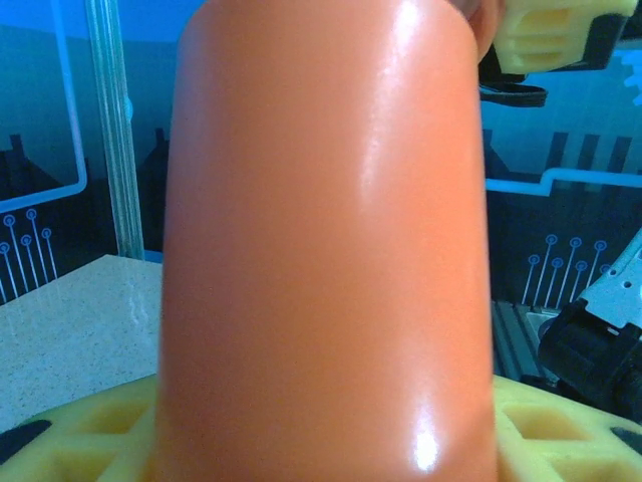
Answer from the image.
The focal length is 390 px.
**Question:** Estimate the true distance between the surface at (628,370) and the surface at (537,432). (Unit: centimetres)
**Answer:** About 34.3 cm.

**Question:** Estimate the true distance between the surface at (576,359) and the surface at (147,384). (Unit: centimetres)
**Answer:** About 38.3 cm.

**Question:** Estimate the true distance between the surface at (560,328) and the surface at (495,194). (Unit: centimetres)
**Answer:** About 32.0 cm.

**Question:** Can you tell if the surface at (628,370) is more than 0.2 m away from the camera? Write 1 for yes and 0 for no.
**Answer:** 1

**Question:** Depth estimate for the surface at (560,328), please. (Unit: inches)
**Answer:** About 14.4 in.

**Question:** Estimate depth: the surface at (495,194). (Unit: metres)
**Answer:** About 0.636 m.

